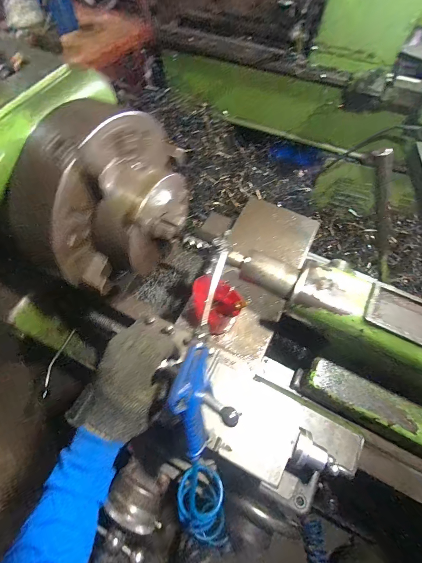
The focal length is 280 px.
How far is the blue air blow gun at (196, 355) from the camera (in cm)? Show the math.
Opposite edges: (221, 250), (197, 459)
Real size ≈ 25.7 cm
Apparent size = √((221 − 197)² + (459 − 250)²) = 210 px
Depth = focal length × real size ÷ apparent size = 280 × 25.7 ÷ 210 = 34.3 cm
